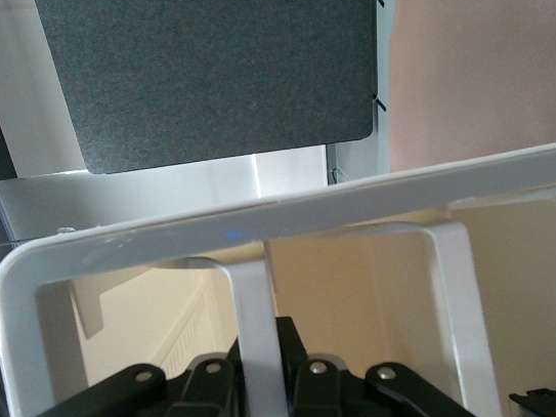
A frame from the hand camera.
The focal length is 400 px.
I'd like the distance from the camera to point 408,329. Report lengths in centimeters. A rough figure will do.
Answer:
18
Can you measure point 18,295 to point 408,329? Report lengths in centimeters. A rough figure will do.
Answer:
15
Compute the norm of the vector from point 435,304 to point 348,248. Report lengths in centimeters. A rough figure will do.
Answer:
15
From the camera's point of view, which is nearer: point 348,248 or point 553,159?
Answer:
point 553,159
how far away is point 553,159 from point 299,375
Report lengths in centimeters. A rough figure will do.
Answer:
11
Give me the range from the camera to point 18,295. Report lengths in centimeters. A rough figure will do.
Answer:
11
